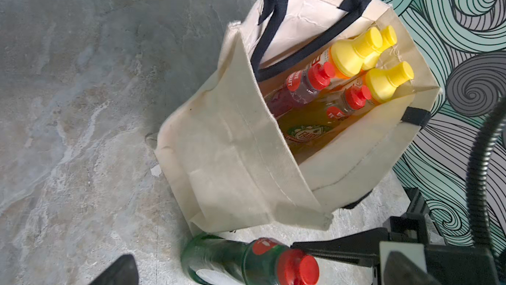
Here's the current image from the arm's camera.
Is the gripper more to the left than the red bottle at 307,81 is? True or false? true
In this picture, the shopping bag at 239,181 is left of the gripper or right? left
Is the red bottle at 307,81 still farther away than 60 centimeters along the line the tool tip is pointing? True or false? false
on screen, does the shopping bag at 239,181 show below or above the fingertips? above
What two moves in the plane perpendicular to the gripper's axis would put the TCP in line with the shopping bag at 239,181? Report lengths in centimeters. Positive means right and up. (-2.0, -6.4)
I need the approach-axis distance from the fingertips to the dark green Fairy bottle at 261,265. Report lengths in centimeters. 8.5
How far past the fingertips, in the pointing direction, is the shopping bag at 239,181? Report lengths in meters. 0.121
